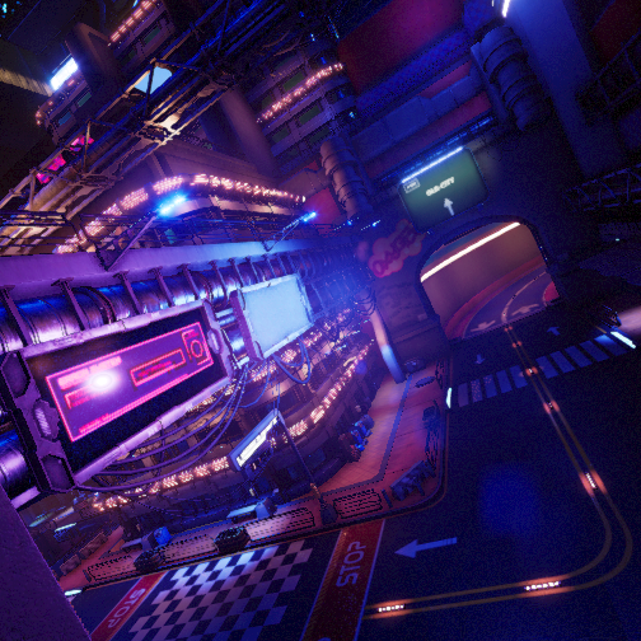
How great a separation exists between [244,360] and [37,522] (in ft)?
223

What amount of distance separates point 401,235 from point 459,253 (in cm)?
2609

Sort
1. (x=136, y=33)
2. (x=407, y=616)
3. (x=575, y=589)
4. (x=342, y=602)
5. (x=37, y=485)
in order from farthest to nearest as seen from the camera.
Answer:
1. (x=136, y=33)
2. (x=342, y=602)
3. (x=407, y=616)
4. (x=575, y=589)
5. (x=37, y=485)

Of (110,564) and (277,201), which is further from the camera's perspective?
(277,201)

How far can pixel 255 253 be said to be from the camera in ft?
66.1

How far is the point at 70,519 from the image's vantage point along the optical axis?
2118 inches

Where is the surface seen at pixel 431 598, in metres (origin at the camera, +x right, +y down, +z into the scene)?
(4.20, 10.50, 15.08)

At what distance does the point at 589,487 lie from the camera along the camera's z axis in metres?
16.7

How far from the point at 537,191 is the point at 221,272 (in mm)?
34055

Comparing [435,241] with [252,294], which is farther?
[435,241]

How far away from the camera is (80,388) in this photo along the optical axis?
9276 millimetres

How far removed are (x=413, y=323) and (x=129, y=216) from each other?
3564cm

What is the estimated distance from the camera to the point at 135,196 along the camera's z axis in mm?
26187

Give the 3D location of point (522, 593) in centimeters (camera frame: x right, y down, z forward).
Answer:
(685, 927, 1357)

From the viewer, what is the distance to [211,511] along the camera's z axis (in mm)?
30969

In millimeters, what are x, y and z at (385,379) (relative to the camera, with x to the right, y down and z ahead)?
(7506, 6820, 46398)

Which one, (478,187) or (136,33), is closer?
(478,187)

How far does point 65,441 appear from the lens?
8.65 m

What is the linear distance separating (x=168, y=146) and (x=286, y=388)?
65.3 feet

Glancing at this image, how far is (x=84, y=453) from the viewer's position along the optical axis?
8966mm

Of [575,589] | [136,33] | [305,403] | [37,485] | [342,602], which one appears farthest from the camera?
[136,33]

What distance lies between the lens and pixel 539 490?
1791 centimetres

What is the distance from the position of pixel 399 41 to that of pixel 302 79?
12.6 m
